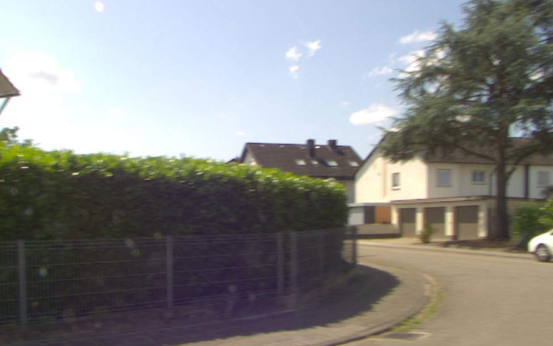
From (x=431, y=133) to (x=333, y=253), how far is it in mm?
18234

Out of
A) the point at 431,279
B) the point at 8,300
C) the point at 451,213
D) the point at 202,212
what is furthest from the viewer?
the point at 451,213

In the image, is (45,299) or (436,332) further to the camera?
(436,332)

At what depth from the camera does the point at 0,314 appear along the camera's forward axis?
6.73 meters

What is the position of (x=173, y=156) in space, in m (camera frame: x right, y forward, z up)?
(-1.77, 9.38, 0.27)

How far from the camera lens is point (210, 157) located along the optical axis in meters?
9.69

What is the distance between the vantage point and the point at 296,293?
31.7 ft

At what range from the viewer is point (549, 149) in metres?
28.2

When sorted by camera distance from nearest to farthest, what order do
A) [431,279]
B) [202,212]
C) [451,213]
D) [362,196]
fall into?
[202,212]
[431,279]
[451,213]
[362,196]

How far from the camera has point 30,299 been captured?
6.90 m

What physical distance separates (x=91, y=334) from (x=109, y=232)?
1.41 meters

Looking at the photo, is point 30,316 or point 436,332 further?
point 436,332

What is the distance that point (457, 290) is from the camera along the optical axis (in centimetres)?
1286

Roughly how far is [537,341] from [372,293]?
4.68 meters

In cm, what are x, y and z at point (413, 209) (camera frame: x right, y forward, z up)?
(977, 4147, -262)

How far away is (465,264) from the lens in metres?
19.0

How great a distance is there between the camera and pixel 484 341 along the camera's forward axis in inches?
294

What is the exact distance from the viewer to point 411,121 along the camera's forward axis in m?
29.9

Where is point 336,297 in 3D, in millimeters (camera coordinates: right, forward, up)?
(1190, 11220, -2424)

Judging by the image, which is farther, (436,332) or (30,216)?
(436,332)

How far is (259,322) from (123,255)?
227 cm

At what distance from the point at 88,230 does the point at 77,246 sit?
28 cm

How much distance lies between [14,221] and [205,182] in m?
3.03
